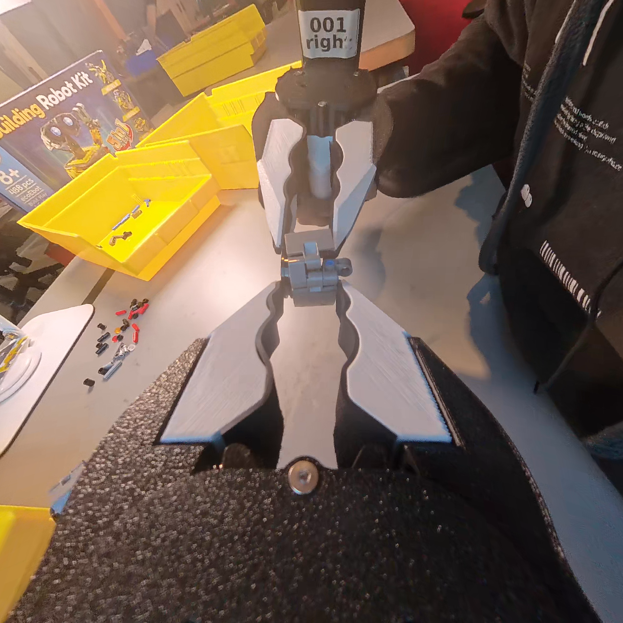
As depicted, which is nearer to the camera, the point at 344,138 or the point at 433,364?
the point at 433,364

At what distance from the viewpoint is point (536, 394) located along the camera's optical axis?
0.552 feet

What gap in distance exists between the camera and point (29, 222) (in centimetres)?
46.0

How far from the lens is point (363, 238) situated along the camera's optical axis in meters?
0.303

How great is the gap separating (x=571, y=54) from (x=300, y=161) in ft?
0.467

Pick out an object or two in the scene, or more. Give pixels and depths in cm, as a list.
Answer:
- printed kit box [60, 135]: 48.3 cm
- small grey brick assembly [311, 276]: 13.1 cm
- grey table [209, 276]: 35.9 cm
- white board [43, 340]: 39.6 cm

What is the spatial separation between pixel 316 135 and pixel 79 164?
0.580 m

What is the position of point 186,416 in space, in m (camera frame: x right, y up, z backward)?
(-0.032, -0.027, -0.068)

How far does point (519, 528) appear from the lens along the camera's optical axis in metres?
0.049

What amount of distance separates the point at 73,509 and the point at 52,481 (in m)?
0.312

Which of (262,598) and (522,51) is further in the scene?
(522,51)

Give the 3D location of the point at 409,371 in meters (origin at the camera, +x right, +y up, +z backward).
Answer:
(0.031, -0.019, -0.082)

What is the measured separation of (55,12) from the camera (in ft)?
1.522

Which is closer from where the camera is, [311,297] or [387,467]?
[387,467]

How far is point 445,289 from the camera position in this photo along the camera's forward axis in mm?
231

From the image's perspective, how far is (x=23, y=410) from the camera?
1.044 feet

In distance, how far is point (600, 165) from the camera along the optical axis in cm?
12.6

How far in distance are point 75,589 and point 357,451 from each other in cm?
16.6
